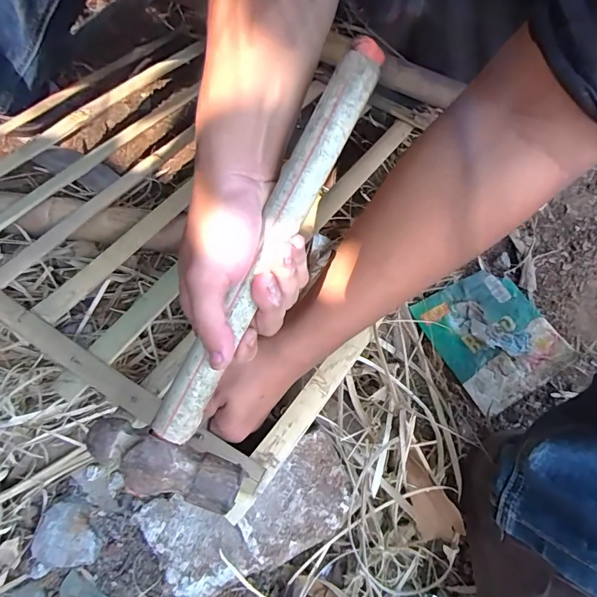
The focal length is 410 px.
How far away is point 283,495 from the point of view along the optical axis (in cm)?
32.4

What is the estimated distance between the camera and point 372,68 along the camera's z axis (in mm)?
228

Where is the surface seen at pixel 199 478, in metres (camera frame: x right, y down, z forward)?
(-0.060, 0.108, 0.243)

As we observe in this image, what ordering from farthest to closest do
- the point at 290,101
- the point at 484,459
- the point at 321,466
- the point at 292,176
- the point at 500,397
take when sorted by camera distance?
the point at 500,397 → the point at 484,459 → the point at 321,466 → the point at 290,101 → the point at 292,176

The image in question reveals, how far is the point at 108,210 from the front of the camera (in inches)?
17.13

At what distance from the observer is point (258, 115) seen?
24.3cm

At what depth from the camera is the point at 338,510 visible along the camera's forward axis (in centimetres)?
31.9

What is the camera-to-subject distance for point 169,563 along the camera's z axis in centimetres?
31.1

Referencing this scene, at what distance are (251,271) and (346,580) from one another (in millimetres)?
289

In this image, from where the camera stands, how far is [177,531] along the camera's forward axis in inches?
12.55

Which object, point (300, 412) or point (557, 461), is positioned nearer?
point (557, 461)

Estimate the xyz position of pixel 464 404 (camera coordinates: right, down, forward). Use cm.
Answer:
(16.9, 10.8, 41.4)

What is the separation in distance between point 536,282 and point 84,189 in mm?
547

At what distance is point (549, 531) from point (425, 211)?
224mm

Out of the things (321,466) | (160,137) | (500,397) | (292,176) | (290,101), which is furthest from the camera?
(160,137)

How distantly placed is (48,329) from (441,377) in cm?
37.6

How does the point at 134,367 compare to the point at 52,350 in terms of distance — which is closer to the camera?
the point at 52,350

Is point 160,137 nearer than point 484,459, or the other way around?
point 484,459

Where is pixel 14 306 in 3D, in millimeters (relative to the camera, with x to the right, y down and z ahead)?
(-253, 7, 362)

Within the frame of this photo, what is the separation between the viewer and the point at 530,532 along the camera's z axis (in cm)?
27.6

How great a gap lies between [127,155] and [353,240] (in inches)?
15.49

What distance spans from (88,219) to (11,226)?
80mm

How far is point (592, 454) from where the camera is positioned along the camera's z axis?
0.253 meters
